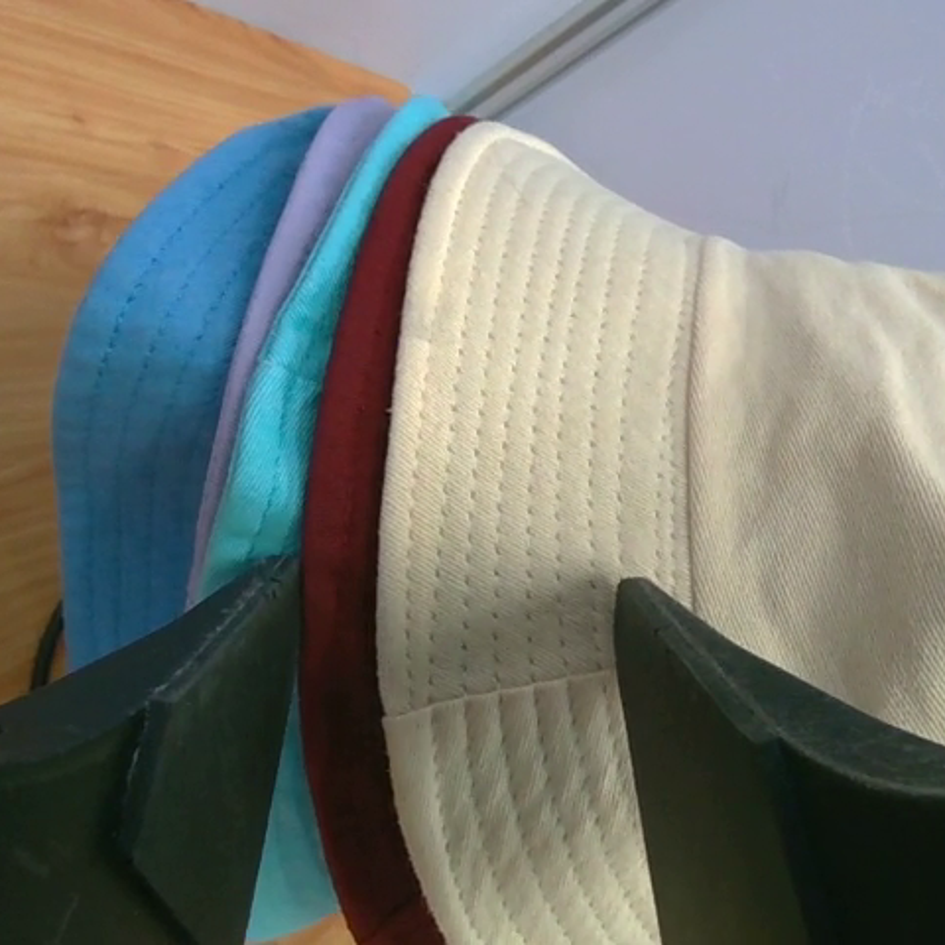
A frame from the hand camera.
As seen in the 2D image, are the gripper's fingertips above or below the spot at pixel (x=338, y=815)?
Above.

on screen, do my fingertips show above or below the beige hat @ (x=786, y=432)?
Below.

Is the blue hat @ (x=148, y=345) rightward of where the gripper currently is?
No

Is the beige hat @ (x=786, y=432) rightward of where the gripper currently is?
Yes

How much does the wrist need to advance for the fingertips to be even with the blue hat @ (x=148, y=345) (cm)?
3.3 cm forward.

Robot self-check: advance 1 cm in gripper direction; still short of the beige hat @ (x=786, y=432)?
Yes

